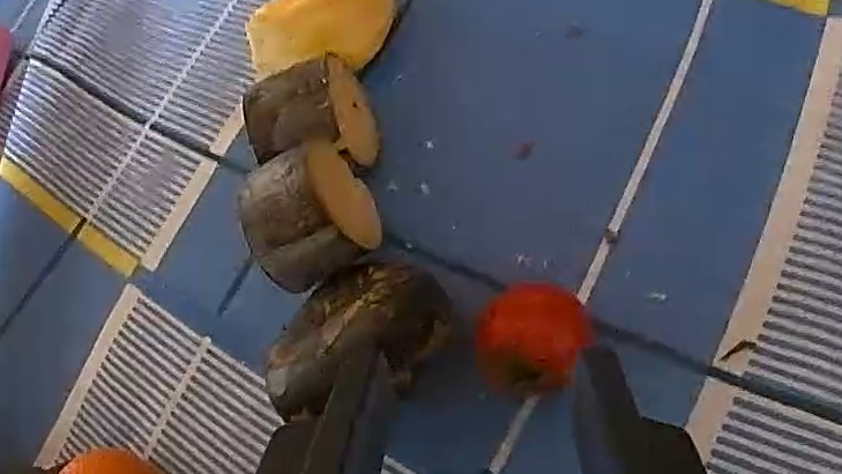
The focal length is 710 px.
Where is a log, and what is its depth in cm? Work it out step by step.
Position in the image: (305, 208)
Edge pixels: (272, 158), (337, 271)
Apparent span = √((337 − 272)² + (271 − 158)²) = 130 px
Physical span ≈ 3.1 cm
Distance from the camera = focal length × physical span / apparent span = 710 × 3.1 / 130 = 16.9 cm
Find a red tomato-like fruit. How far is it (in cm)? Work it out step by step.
Position in the image: (536, 328)
Edge pixels: (476, 337), (591, 337)
Apparent span = 591 − 476 = 115 px
Physical span ≈ 2.5 cm
Distance from the camera = focal length × physical span / apparent span = 710 × 2.5 / 115 = 15.4 cm
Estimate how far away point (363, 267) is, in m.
0.168
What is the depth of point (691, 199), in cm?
17.4
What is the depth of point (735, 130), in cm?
17.8
